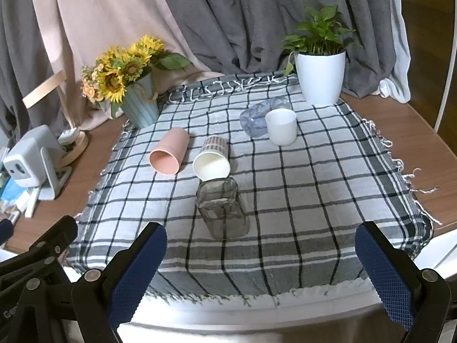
Width across the white cup @ <279, 120>, please.
A. 10.4 cm
B. 6.5 cm
B
What distance separates the white potted plant @ <319, 43> from the pink cup @ <168, 154>?
A. 24.7 cm
B. 47.2 cm
C. 90.2 cm
D. 12.9 cm
B
i need the depth for the white cup @ <279, 120>
A. 25.3 cm
B. 53.6 cm
C. 36.8 cm
B
